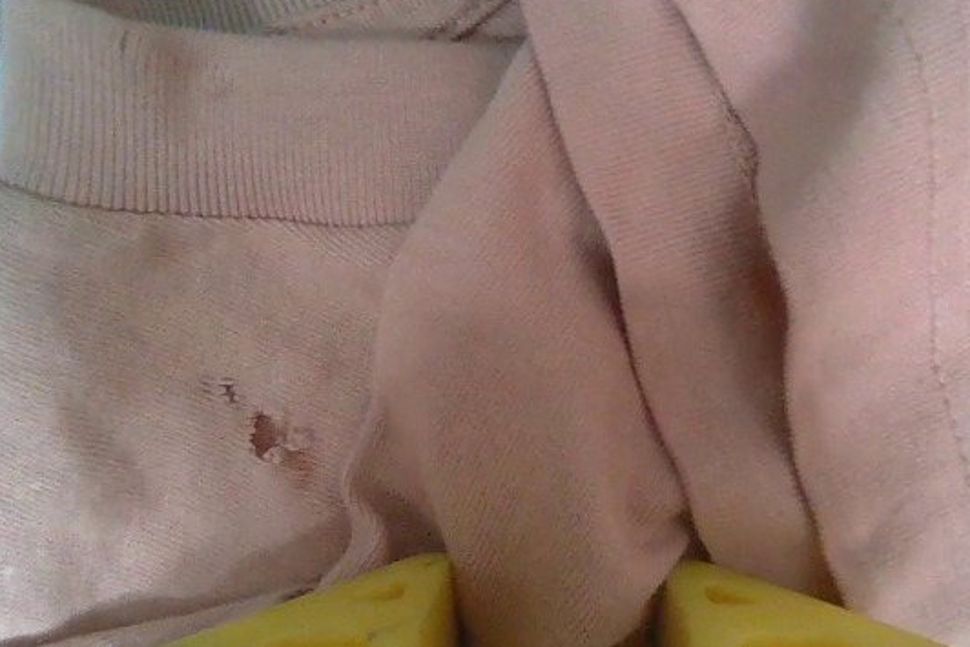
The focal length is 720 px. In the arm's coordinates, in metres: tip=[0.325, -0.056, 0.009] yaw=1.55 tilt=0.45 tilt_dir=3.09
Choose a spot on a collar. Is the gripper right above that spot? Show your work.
Collar: at (237, 124)
Going straight down, the gripper lands at: (554, 591)
Offset right in the picture ≈ -0.041 m
Offset up in the picture ≈ 0.061 m
Picture right, in the arm's axes = (cos(yaw), sin(yaw)) = (cos(1.55), sin(1.55)) = (0.021, 1.000)
Picture up, in the arm's axes = (-sin(yaw), cos(yaw)) = (-1.000, 0.021)
Move = offset right · picture right + offset up · picture up = -0.041 · (0.021, 1.000) + 0.061 · (-1.000, 0.021) = (-0.062, -0.040) m
New position = tip + move = (0.325, -0.056) + (-0.062, -0.040) = (0.263, -0.096) m
Length of the move = √((-0.062)² + (-0.040)²) = 0.074 m
Lined up (within 0.02 m)? 0.074 ≥ 0.02, so no
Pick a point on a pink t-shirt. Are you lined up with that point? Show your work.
Pink t-shirt: at (547, 434)
Going straight down, the gripper lands at: (554, 591)
Offset right in the picture ≈ 0.000 m
Offset up in the picture ≈ 0.022 m
Picture right, in the arm's axes = (cos(yaw), sin(yaw)) = (cos(1.55), sin(1.55)) = (0.021, 1.000)
Picture up, in the arm's axes = (-sin(yaw), cos(yaw)) = (-1.000, 0.021)
Move = offset right · picture right + offset up · picture up = 0.000 · (0.021, 1.000) + 0.022 · (-1.000, 0.021) = (-0.022, 0.000) m
New position = tip + move = (0.325, -0.056) + (-0.022, 0.000) = (0.303, -0.056) m
Length of the move = √((-0.022)² + 0.000²) = 0.022 m
Lined up (within 0.02 m)? 0.022 ≥ 0.02, so no
